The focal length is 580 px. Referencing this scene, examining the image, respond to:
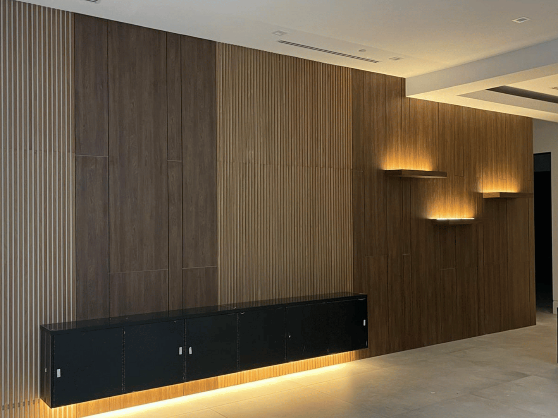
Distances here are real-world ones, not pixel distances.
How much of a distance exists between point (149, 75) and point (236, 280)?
2.23 m

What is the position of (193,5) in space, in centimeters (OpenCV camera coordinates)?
(-72, -172, 486)

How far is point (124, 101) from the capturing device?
17.4 ft

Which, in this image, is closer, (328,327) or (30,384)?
(30,384)

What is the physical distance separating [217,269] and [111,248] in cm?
116

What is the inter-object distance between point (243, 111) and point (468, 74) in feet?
8.94

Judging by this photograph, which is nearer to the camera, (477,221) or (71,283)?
(71,283)

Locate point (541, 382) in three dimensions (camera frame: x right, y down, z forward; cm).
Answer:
(273, 181, 606)

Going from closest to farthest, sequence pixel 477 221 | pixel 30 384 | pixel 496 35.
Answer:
1. pixel 30 384
2. pixel 496 35
3. pixel 477 221

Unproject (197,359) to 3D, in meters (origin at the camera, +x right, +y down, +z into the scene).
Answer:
(-0.75, 1.37, 5.24)

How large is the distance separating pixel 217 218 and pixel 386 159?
2.60m

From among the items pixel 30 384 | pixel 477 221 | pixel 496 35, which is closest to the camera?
pixel 30 384

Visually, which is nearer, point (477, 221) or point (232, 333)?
point (232, 333)

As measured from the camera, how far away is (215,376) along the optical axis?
18.4ft

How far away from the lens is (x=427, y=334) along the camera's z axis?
776 centimetres

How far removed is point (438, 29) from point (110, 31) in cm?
308

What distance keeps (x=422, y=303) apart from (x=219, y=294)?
124 inches

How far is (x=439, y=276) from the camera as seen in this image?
7927 mm

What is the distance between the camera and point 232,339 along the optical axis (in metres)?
5.49

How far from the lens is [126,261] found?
527 cm

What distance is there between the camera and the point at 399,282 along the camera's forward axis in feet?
24.5

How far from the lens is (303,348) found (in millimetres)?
6034

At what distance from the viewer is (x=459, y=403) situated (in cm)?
537
